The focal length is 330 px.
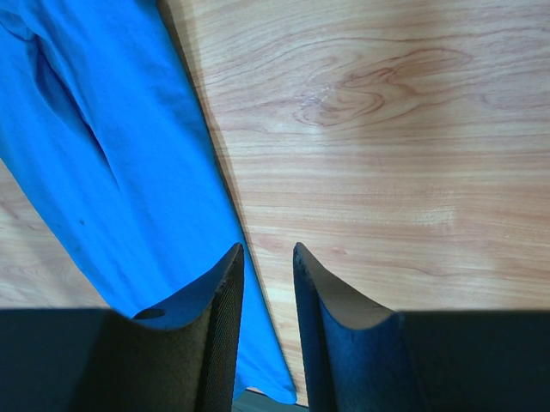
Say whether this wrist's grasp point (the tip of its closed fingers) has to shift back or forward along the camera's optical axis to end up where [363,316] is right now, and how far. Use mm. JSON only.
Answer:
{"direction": "back", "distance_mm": 80}

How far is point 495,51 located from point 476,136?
37mm

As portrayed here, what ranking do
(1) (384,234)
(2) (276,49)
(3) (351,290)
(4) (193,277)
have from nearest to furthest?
(3) (351,290), (2) (276,49), (1) (384,234), (4) (193,277)

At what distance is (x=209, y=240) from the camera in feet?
0.854

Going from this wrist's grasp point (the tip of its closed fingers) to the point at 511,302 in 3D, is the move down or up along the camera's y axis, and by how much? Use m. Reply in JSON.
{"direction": "down", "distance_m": 0.039}

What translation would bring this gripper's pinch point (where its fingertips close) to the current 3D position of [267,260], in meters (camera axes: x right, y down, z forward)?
(-0.002, 0.023, 0.108)

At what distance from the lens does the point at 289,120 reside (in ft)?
0.589

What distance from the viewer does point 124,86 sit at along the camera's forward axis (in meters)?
0.193

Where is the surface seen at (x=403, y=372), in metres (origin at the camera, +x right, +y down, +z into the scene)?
(0.014, 0.018, 0.035)

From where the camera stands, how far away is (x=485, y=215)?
0.171 metres

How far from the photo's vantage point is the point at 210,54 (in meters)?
0.173

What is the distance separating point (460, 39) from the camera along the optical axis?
0.430 feet

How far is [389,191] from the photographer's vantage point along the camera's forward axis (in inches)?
7.23

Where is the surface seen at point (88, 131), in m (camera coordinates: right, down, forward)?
(-0.128, -0.051, 0.231)

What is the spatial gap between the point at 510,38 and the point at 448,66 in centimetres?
2.2

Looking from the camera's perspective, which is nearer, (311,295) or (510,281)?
(311,295)

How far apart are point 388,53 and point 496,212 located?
0.322 feet

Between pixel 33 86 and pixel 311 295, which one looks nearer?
pixel 311 295

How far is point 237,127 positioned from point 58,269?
35.7 cm

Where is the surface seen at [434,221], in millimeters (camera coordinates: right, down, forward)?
(91, 9, 184)

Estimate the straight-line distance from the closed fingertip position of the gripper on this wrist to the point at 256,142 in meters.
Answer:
0.074

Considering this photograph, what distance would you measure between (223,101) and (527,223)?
17.1 cm

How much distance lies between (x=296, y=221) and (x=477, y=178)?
0.347ft

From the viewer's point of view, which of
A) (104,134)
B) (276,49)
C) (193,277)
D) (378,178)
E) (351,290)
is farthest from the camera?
(193,277)

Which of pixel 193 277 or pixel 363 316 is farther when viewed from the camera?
pixel 193 277

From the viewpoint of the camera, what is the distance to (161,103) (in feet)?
0.617

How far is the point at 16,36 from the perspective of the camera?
195 mm
